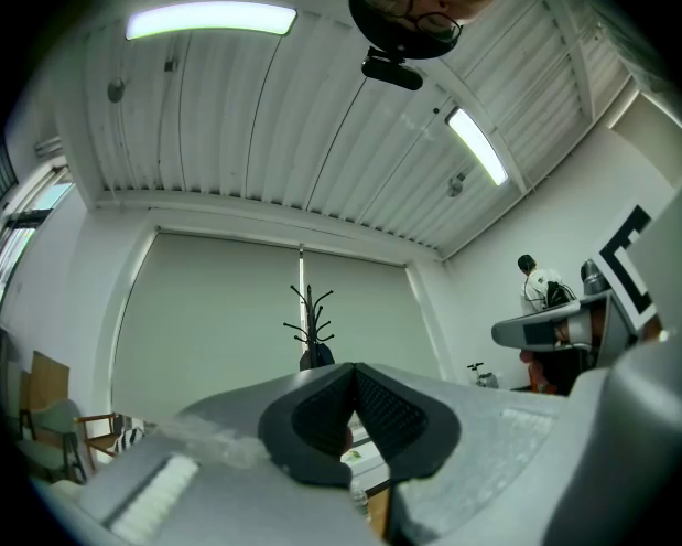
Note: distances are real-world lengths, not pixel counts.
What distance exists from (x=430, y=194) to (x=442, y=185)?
188 millimetres

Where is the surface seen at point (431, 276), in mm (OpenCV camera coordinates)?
(1454, 47, 2455)

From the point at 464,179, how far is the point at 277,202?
228.0cm

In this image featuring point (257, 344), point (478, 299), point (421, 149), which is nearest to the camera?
point (257, 344)

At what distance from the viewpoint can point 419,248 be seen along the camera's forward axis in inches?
101.21

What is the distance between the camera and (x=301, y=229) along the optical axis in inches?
73.20

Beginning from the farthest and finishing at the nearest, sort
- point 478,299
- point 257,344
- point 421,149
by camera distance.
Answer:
point 478,299, point 421,149, point 257,344

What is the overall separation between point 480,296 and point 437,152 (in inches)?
88.43

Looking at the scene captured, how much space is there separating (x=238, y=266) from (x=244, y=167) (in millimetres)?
971

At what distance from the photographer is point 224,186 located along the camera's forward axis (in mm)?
1455

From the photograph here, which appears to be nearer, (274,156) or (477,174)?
(274,156)

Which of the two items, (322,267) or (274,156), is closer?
(274,156)

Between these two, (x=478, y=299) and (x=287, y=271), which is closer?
(x=287, y=271)

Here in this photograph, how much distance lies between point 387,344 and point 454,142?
2.305 metres

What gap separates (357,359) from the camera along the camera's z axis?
148.9 centimetres

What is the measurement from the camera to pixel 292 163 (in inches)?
55.27

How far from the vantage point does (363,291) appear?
1.976m

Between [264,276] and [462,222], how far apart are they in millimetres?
2943

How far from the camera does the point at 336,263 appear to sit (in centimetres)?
205.4

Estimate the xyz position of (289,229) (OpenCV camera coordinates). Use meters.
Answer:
(-0.585, -0.487, 1.811)

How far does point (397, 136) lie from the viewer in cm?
124.8

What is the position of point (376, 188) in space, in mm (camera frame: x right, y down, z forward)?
(390, -963, 1736)

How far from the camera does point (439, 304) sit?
2145 millimetres
